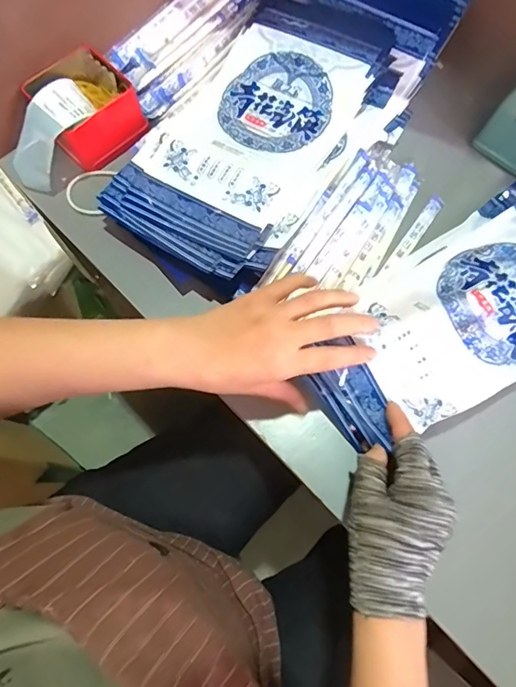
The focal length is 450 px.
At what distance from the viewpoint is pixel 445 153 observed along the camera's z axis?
524mm

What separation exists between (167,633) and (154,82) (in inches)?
22.07

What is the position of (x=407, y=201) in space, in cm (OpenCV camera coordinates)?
(16.6, -15.8, 48.7)

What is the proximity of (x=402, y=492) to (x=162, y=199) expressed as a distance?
1.168 feet

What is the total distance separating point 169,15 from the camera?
0.55 m

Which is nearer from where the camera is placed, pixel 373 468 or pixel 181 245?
pixel 373 468

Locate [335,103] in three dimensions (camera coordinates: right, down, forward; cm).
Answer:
(8.6, -26.4, 48.2)

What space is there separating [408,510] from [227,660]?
0.15 m

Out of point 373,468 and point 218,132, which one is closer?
point 373,468

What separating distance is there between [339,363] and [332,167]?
0.23 m

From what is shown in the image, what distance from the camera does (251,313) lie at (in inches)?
14.23

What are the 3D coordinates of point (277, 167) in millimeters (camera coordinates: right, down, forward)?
(21, -184, 460)

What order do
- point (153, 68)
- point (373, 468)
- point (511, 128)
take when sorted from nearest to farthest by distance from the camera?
point (373, 468) < point (511, 128) < point (153, 68)

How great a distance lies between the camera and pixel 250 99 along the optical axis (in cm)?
50.4

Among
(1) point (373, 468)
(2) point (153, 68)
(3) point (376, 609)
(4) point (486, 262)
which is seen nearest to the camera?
(3) point (376, 609)

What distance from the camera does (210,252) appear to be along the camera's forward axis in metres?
0.44

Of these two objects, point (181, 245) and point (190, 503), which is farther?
point (190, 503)

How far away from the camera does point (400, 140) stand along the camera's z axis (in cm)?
52.3

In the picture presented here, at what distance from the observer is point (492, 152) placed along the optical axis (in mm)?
492

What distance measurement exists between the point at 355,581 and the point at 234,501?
0.20m

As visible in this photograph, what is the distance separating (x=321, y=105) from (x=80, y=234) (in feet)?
1.81

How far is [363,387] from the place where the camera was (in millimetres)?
387

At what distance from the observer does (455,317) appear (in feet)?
1.27
